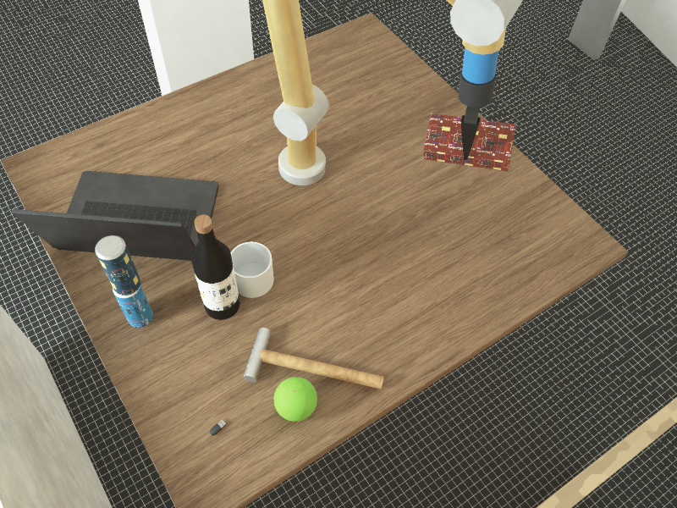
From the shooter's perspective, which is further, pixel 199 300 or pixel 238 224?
pixel 238 224

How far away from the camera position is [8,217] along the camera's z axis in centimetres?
265.3

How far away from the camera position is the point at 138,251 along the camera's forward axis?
1.430 m

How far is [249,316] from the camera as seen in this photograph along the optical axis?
4.550 ft

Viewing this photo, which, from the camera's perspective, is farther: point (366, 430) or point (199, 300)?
point (366, 430)

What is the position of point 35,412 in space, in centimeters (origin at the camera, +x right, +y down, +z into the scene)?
(-76.9, 40.3, 164.6)

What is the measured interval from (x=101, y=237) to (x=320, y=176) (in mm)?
533

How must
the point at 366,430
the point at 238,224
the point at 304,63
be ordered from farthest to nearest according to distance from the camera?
the point at 366,430 → the point at 238,224 → the point at 304,63

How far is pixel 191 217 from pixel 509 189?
2.545 feet

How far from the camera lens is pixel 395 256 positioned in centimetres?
148.6

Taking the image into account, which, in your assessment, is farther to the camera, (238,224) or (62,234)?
(238,224)

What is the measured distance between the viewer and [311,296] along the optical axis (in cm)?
141.9

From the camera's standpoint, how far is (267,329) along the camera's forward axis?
134.3cm

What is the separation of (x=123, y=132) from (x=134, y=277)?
0.593 m

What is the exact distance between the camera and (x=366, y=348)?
1.355 m

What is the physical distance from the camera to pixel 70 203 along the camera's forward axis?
4.990 ft

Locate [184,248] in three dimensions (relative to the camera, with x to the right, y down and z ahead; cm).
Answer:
(-32.9, -1.2, 138.1)

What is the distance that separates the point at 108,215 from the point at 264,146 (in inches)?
16.51

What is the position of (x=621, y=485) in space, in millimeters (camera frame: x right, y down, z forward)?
(936, 765, 2141)

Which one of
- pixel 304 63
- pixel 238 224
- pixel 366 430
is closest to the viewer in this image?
pixel 304 63

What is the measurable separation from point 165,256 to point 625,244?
201.0cm

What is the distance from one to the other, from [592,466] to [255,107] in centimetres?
128.4

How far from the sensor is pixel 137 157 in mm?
1623
